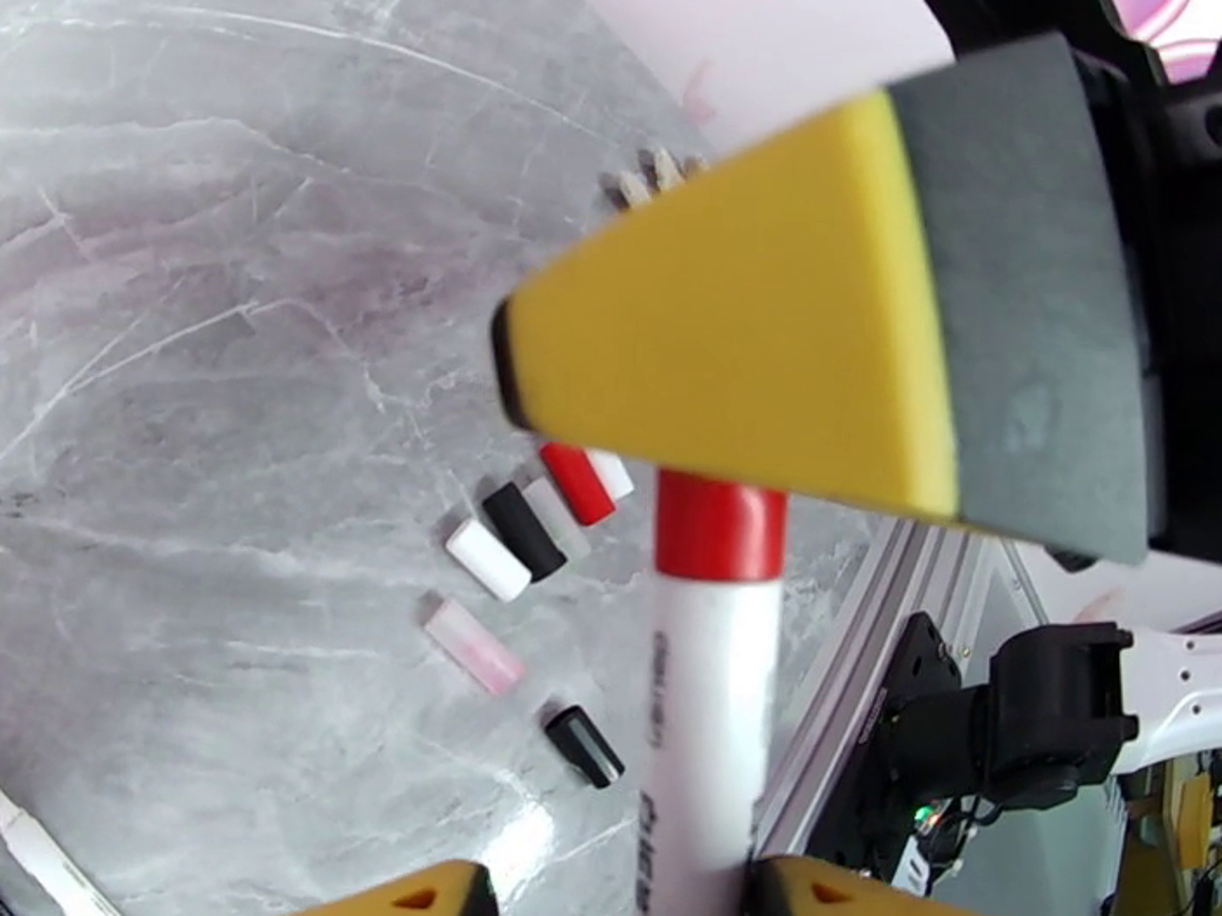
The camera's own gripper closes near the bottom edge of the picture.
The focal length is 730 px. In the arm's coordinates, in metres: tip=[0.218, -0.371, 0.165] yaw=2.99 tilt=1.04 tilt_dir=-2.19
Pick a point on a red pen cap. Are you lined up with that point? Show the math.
Red pen cap: at (718, 525)
Going straight down, the gripper lands at: (648, 887)
Error right in the image ≈ -0.016 m (measured in the arm's xy plane; from this camera angle, the point appears right of the landing spot)
Error up in the image ≈ 0.038 m
Image right, in the arm's axes = (cos(yaw), sin(yaw)) = (cos(2.99), sin(2.99)) = (-0.989, 0.151)
Image up, in the arm's axes = (-sin(yaw), cos(yaw)) = (-0.151, -0.989)
Move = error right × image right + error up × image up = -0.016 × (-0.989, 0.151) + 0.038 × (-0.151, -0.989) = (0.010, -0.040) m
Target = tip + move = (0.218, -0.371) + (0.010, -0.040) = (0.228, -0.411) m
Distance to move = √(0.010² + (-0.040)²) = 0.041 m
Lined up (within 0.02 m)? 0.041 ≥ 0.02, so no
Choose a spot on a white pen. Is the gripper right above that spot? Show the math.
White pen: at (710, 746)
Going straight down, the gripper lands at: (648, 887)
Error right in the image ≈ -0.008 m (measured in the arm's xy plane; from this camera angle, the point appears right of the landing spot)
Error up in the image ≈ 0.017 m
Image right, in the arm's axes = (cos(yaw), sin(yaw)) = (cos(2.99), sin(2.99)) = (-0.989, 0.151)
Image up, in the arm's axes = (-sin(yaw), cos(yaw)) = (-0.151, -0.989)
Move = error right × image right + error up × image up = -0.008 × (-0.989, 0.151) + 0.017 × (-0.151, -0.989) = (0.005, -0.018) m
Target = tip + move = (0.218, -0.371) + (0.005, -0.018) = (0.223, -0.389) m
Distance to move = √(0.005² + (-0.018)²) = 0.019 m
Lined up (within 0.02 m)? 0.019 < 0.02, so yes
